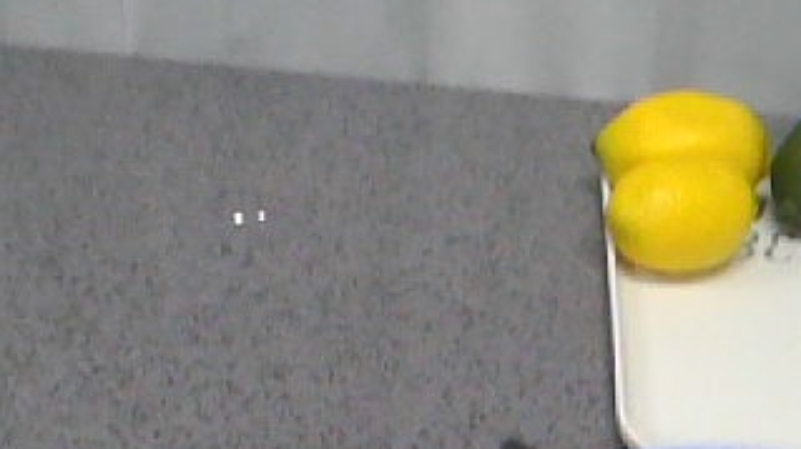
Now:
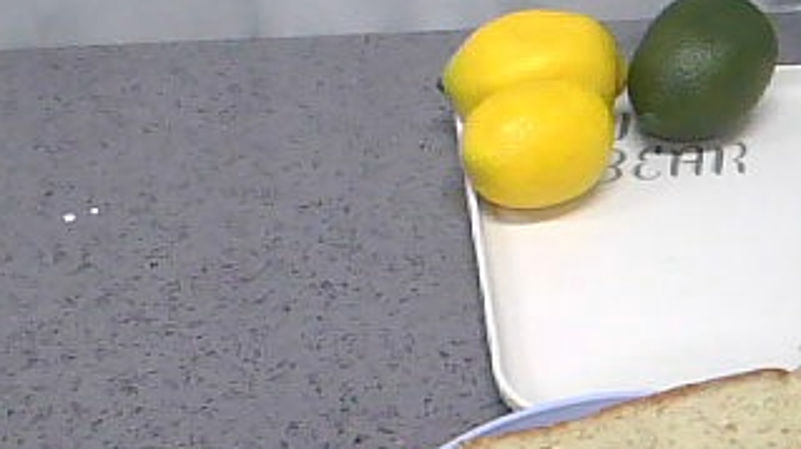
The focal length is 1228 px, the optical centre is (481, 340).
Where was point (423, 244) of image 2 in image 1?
[559, 289]
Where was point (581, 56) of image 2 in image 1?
[731, 140]
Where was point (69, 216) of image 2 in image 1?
[238, 218]
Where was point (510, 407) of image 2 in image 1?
[627, 445]
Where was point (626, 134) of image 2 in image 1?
[762, 216]
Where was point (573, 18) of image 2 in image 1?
[730, 105]
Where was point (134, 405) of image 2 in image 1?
[281, 391]
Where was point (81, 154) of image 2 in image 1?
[253, 164]
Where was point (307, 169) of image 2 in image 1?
[458, 207]
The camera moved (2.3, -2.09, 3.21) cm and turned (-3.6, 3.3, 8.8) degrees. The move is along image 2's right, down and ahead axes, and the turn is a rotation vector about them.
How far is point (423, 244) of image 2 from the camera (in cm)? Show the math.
Match in image 1: (559, 289)
Lens distortion: small
Corrected for the turn = (559, 289) rotated by (3.6, -3.3, -8.8) degrees = (474, 206)
Disparity in x = 474 - 423 = 51 px
Pixels from centre = 474 - 481 = -7 px
Depth = (focal length · move right - pixels from centre · move ahead) / disparity = (1228 · 2.3 - (-7) · 3.21) / 51 = (2824.4 - (-22.47)) / 51 = 2846.87 / 51 = 55.8 cm
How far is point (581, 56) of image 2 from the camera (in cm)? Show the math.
Match in image 1: (731, 140)
Lens distortion: small
Corrected for the turn = (731, 140) rotated by (3.6, -3.3, -8.8) degrees = (622, 32)
Disparity in x = 622 - 581 = 41 px
Pixels from centre = 622 - 481 = 141 px
Depth = (focal length · move right - pixels from centre · move ahead) / disparity = (1228 · 2.3 - 141 · 3.21) / 41 = (2824.4 - 452.61) / 41 = 2371.79 / 41 = 57.8 cm
